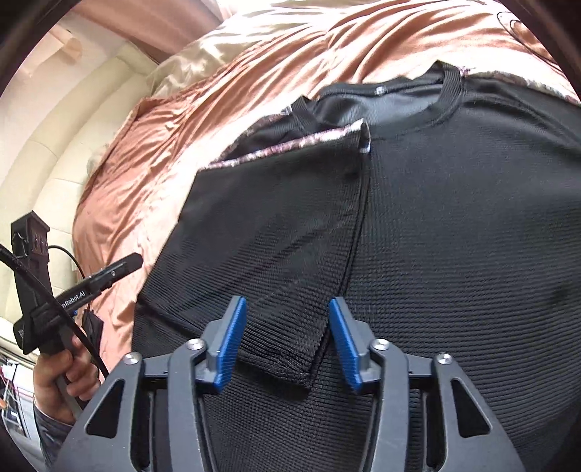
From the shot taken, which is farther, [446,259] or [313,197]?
[313,197]

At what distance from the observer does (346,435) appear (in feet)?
0.278

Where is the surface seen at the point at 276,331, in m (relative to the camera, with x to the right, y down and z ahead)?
(-0.009, 0.060, 0.137)

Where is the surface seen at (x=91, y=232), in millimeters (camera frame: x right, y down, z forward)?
(-638, -19, 532)

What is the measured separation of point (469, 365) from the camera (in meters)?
0.073

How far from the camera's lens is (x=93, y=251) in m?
0.500

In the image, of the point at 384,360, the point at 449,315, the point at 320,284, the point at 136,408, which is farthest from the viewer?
the point at 320,284

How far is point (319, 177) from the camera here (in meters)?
0.200

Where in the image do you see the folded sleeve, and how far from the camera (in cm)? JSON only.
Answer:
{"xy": [276, 254], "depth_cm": 17.0}

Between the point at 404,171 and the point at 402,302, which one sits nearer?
the point at 402,302

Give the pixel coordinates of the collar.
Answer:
[449,99]

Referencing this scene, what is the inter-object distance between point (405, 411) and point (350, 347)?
0.039 meters

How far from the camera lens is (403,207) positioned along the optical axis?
15.3 centimetres

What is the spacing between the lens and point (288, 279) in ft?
0.513

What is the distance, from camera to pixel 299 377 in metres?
0.114

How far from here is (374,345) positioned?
77 millimetres

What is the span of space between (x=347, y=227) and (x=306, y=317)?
0.225 ft

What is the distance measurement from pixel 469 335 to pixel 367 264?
0.262ft

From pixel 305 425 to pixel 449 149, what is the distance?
23.5 centimetres
